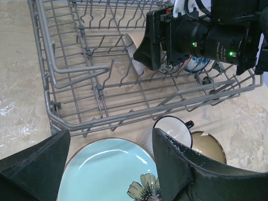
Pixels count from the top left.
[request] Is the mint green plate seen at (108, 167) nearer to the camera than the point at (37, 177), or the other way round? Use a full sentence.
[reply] Looking at the point at (37, 177) and the mint green plate seen at (108, 167), what sits nearer the lens is the point at (37, 177).
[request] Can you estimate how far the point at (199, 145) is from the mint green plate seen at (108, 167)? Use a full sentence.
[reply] The mint green plate seen at (108, 167) and the point at (199, 145) sit about 23.7 cm from each other.
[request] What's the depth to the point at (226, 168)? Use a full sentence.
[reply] The distance between the lens and the point at (226, 168) is 7.2 cm.
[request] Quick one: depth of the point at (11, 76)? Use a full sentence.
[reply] From the viewpoint of this photo, the point at (11, 76) is 38.8 cm away.
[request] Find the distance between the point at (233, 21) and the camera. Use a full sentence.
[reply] Along the camera's viewing axis, the point at (233, 21) is 23.0 cm out.
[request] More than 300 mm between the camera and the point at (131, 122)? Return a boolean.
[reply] true
